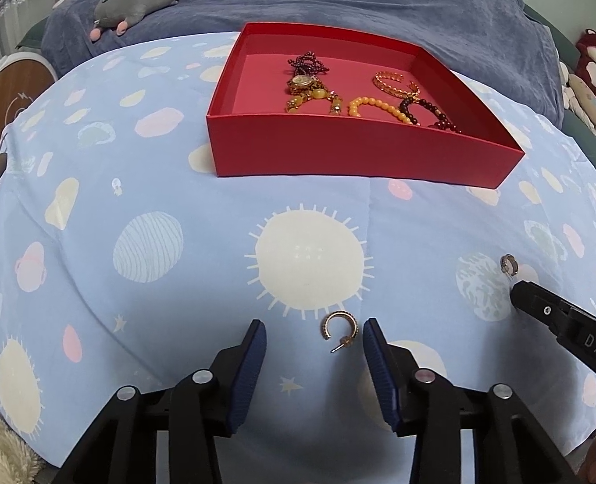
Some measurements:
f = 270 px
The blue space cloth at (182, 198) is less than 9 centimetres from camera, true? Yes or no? No.
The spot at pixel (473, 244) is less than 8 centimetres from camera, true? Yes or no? No.
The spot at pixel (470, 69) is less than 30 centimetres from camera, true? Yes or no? No.
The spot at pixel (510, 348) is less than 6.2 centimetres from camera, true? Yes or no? No.
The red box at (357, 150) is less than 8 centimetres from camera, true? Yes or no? No.
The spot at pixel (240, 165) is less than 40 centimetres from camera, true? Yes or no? Yes.
